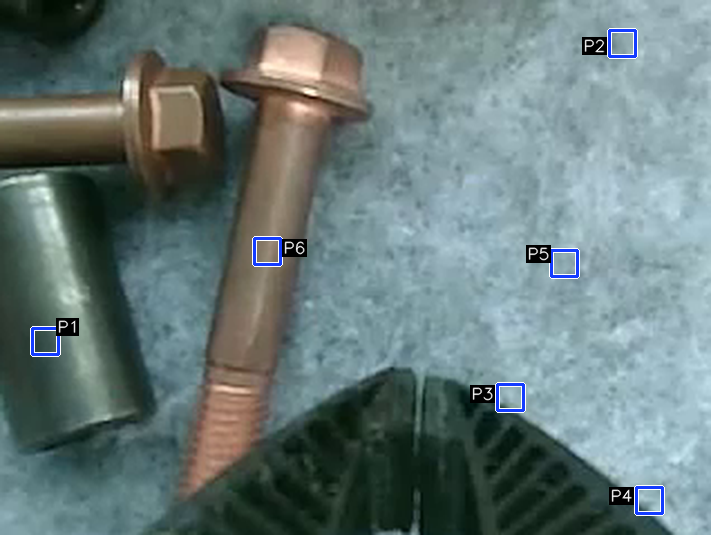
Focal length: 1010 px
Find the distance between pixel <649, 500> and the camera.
Approx. 5.2in

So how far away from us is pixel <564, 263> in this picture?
Approx. 5.4in

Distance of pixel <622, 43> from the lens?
Approx. 5.4in

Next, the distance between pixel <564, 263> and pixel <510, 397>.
Approx. 0.8in

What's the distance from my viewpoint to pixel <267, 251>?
Approx. 5.1in

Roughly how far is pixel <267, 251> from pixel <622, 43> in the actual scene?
Approx. 2.3in

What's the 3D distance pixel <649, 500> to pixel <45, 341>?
Approx. 3.2in

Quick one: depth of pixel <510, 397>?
Approx. 5.4in

